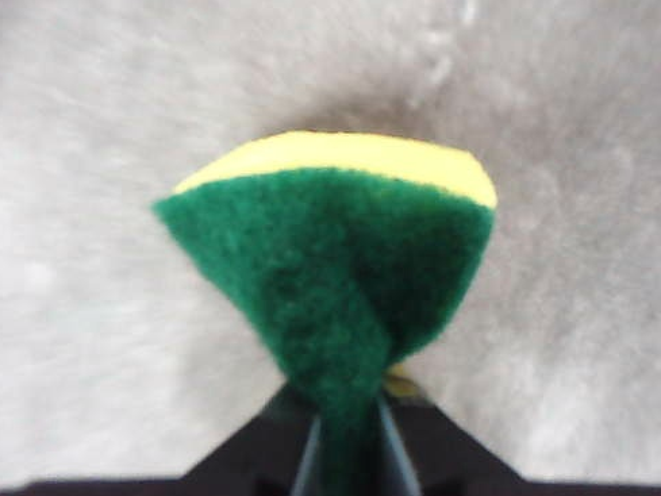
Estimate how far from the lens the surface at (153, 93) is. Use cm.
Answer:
approximately 14.0 cm
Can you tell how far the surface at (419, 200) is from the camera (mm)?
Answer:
approximately 104 mm
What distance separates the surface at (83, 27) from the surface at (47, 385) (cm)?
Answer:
approximately 8.9 cm
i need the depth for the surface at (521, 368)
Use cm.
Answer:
approximately 14.0 cm
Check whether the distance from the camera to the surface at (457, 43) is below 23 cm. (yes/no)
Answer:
yes
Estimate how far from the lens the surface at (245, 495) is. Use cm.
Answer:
approximately 5.7 cm
